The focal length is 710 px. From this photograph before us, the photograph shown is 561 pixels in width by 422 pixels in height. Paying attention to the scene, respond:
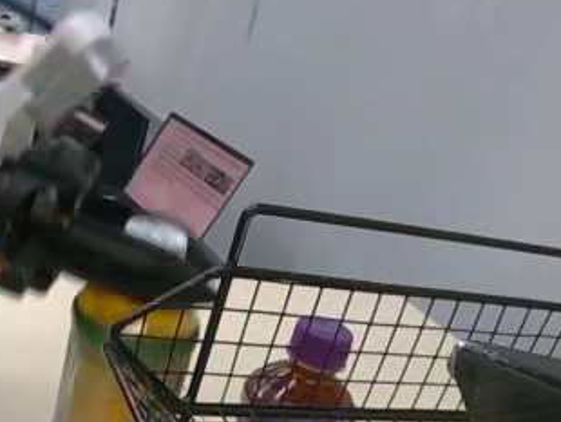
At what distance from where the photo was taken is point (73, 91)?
0.27 meters

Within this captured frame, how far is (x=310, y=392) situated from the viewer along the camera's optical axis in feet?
1.12

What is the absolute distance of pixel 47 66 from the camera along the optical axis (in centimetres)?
26.6

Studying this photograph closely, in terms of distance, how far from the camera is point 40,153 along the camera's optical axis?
288 millimetres

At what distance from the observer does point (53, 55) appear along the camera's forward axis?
0.27 metres

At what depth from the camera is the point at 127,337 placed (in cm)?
24.8

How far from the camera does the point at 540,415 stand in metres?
0.09

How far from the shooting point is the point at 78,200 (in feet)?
0.96

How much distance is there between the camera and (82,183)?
294 millimetres

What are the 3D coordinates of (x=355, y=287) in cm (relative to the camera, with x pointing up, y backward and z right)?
(-2.8, -26.3, 2.7)
